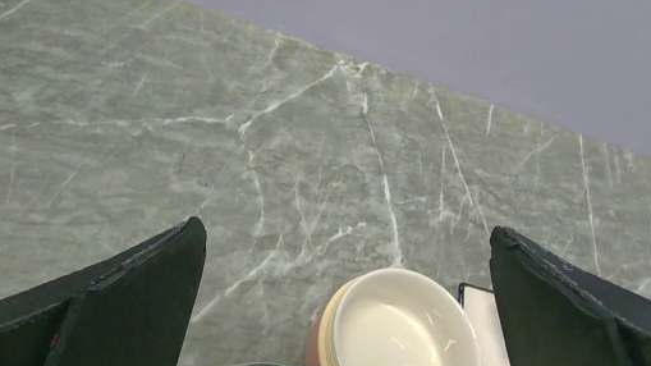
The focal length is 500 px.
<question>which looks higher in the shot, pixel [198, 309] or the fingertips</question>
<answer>The fingertips.</answer>
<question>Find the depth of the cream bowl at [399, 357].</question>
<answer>36.3 cm.</answer>
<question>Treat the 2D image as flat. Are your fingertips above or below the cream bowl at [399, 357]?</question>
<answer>Above.</answer>
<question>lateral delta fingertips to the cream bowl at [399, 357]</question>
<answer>3.0 cm to the right.</answer>
